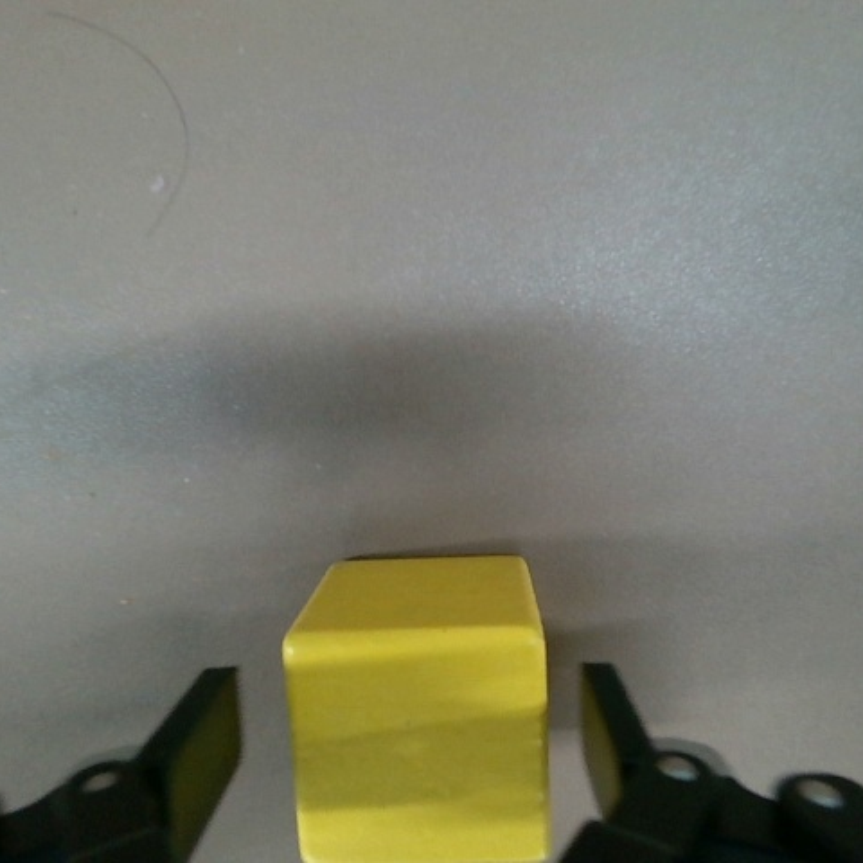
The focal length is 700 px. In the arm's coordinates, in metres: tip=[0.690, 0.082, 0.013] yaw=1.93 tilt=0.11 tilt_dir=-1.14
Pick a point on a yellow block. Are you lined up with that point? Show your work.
Yellow block: pixel (412, 657)
Spot straight below the gripper: (410, 687)
Error right in the image ≈ 0.007 m
Error up in the image ≈ 0.023 m
Image right, in the arm's axes = (cos(yaw), sin(yaw)) = (cos(1.93), sin(1.93)) = (-0.352, 0.936)
Image up, in the arm's axes = (-sin(yaw), cos(yaw)) = (-0.936, -0.352)
Move = error right × image right + error up × image up = 0.007 × (-0.352, 0.936) + 0.023 × (-0.936, -0.352) = (-0.024, -0.002) m
Goal = tip + move = (0.690, 0.082) + (-0.024, -0.002) = (0.666, 0.080) m
Distance to move = √((-0.024)² + (-0.002)²) = 0.024 m
Lined up (within 0.02 m)? 0.024 ≥ 0.02, so no
